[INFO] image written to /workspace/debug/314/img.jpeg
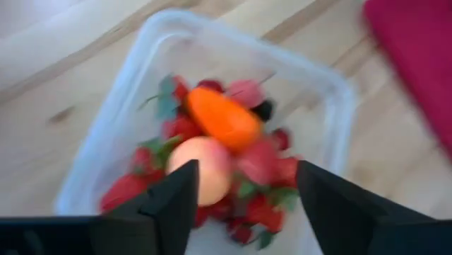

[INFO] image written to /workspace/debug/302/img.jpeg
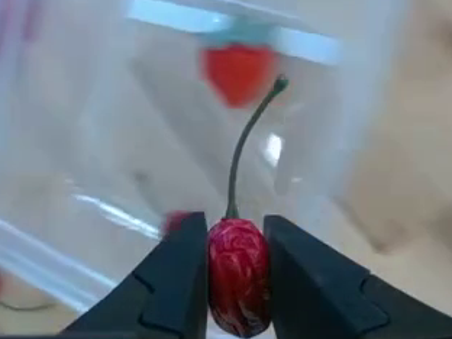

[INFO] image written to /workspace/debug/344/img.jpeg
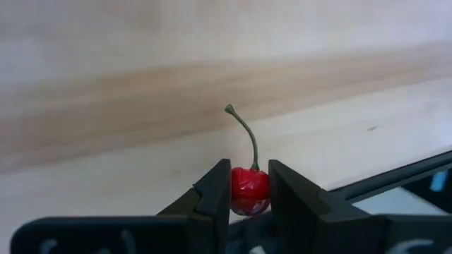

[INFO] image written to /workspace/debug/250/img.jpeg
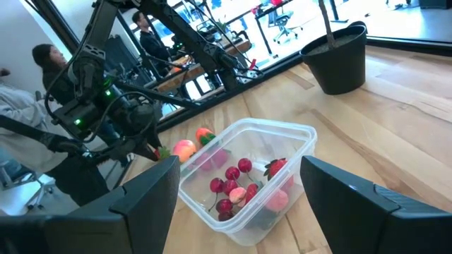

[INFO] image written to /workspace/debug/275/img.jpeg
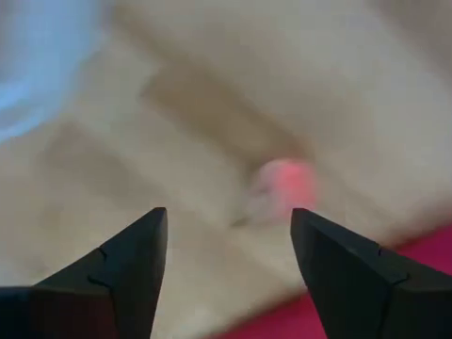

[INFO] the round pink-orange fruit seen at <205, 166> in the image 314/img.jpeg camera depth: 19.5 cm
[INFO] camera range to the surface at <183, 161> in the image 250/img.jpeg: 49.8 cm
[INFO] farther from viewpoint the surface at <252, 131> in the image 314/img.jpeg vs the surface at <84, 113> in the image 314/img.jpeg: The surface at <84, 113> in the image 314/img.jpeg
